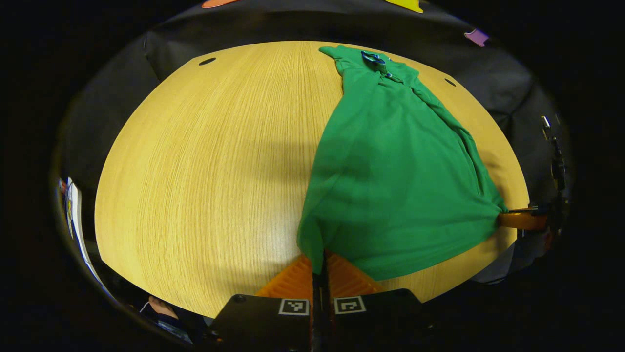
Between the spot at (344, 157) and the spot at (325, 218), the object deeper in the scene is the spot at (344, 157).
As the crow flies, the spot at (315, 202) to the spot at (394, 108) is 204 mm.
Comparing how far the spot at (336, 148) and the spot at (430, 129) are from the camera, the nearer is the spot at (336, 148).
